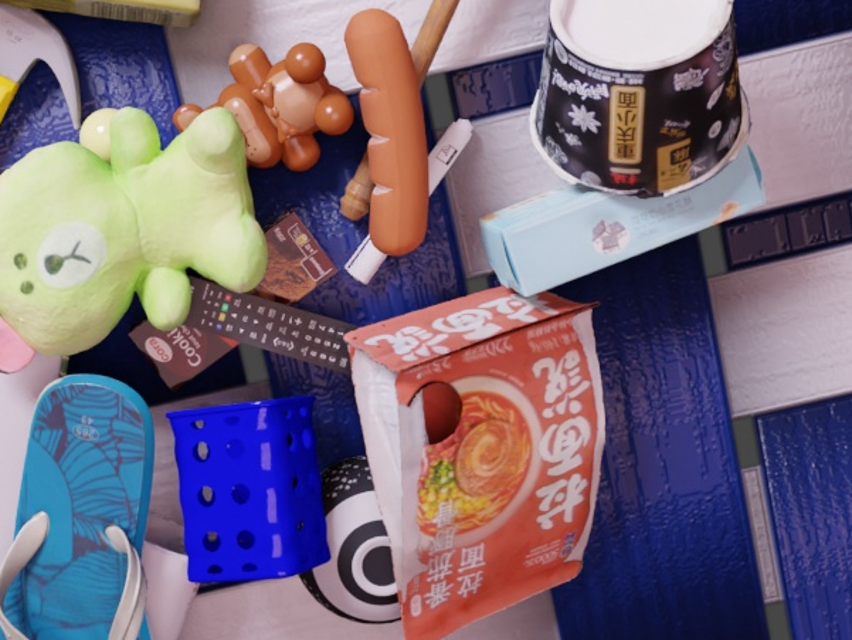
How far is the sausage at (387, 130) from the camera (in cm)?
84.4
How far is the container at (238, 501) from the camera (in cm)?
87.4
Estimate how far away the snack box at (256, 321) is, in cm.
90.3
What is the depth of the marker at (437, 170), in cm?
90.1
